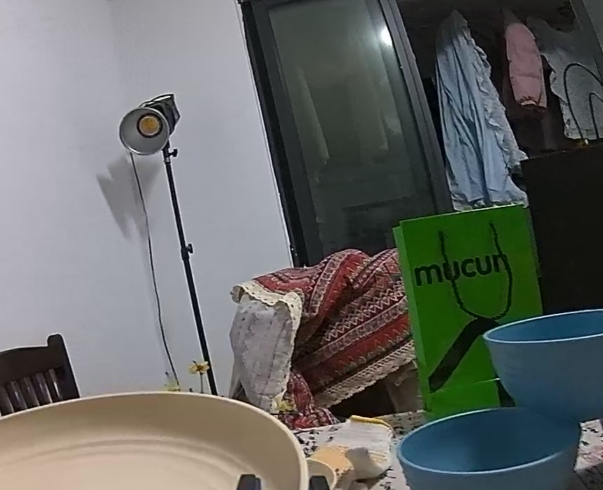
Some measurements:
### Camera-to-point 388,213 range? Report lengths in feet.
7.3ft

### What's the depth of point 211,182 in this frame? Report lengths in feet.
7.0ft

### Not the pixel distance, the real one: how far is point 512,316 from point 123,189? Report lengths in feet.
5.9ft

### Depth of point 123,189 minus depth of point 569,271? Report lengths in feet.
4.8ft

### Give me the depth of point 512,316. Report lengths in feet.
2.1ft

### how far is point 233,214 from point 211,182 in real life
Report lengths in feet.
0.6ft

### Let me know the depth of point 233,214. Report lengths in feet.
6.9ft

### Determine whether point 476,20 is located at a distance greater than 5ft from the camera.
Yep

